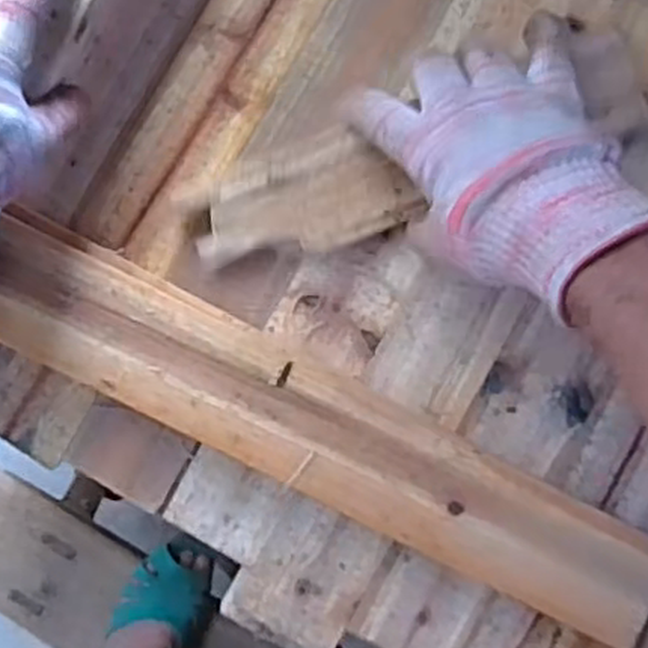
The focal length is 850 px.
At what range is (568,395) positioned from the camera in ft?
1.662

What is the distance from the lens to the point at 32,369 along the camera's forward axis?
18.49 inches

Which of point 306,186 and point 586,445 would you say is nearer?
point 306,186

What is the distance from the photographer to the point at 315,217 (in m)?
0.463

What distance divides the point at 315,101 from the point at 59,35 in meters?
0.151

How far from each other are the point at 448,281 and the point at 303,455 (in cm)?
12.9

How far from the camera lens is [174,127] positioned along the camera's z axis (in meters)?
0.470

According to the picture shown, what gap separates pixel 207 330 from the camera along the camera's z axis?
0.449m

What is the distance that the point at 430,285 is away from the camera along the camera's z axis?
1.618 feet

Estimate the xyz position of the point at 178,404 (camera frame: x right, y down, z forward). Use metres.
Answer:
(-0.078, 0.041, 0.450)

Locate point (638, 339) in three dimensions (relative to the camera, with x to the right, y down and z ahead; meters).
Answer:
(0.115, 0.004, 0.331)

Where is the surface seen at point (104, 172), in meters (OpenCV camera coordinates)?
(-0.126, -0.087, 0.467)

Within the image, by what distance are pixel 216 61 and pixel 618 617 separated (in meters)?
0.369

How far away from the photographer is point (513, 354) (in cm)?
50.1

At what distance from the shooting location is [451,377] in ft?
1.634

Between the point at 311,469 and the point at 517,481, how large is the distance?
0.110m

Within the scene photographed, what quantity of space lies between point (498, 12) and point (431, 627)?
0.351m

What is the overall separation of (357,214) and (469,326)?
93 millimetres

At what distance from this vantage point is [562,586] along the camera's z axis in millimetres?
479
